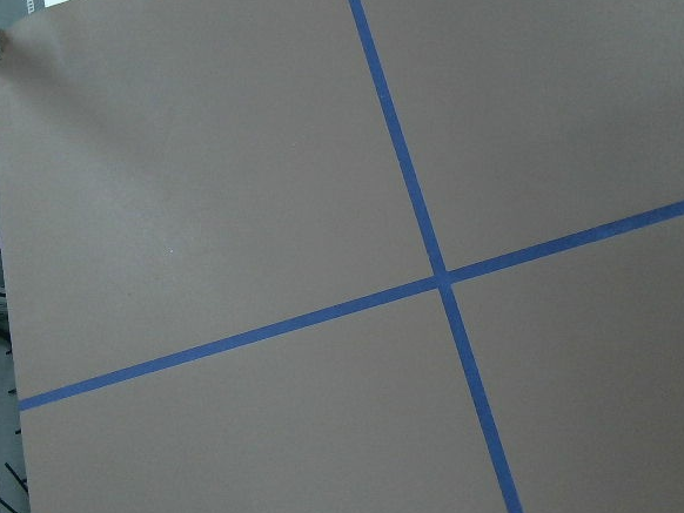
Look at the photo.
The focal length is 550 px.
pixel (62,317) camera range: 494 mm.
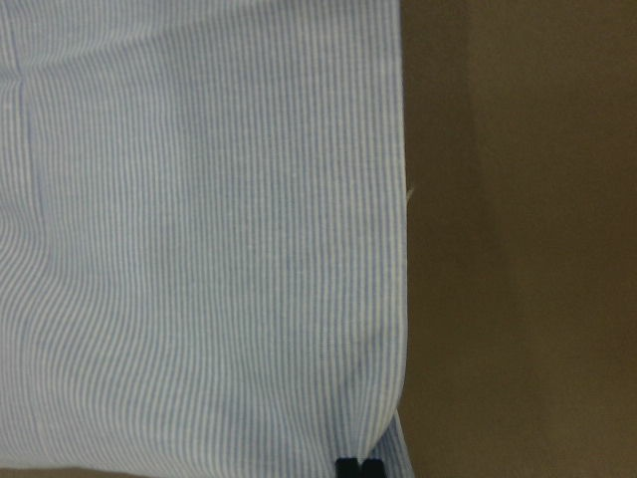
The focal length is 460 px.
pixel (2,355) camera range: 212 mm.
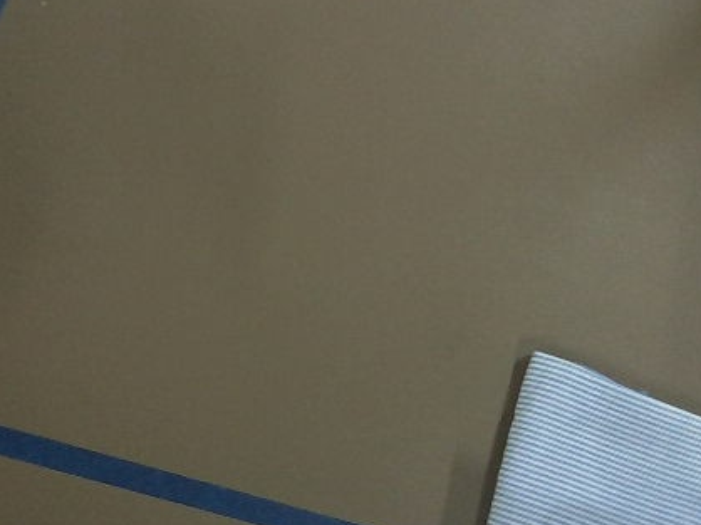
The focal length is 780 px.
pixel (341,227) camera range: 331 mm.
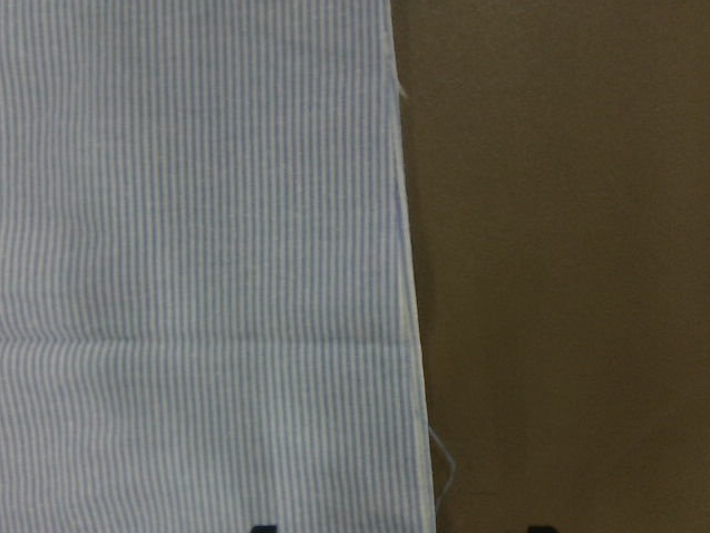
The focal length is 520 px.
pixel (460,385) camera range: 156 mm.
